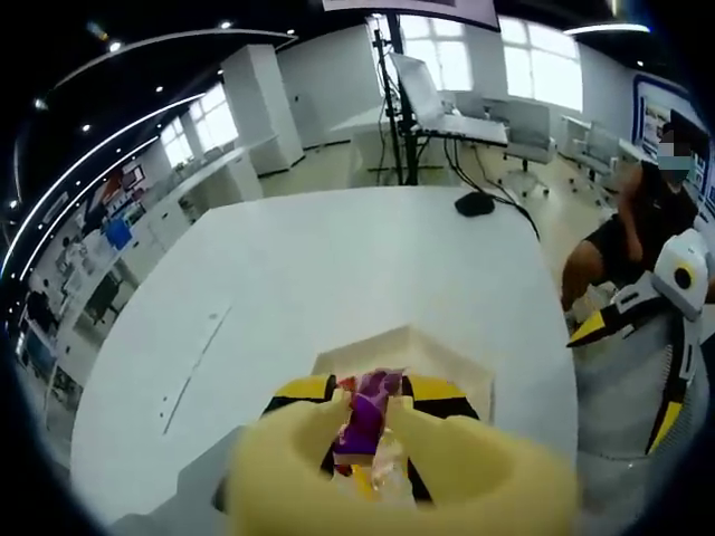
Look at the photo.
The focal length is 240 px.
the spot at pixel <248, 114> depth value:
3.0 metres
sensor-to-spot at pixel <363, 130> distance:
1.7 metres
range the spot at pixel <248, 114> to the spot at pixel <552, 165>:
4.9 metres
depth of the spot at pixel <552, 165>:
2.4 metres
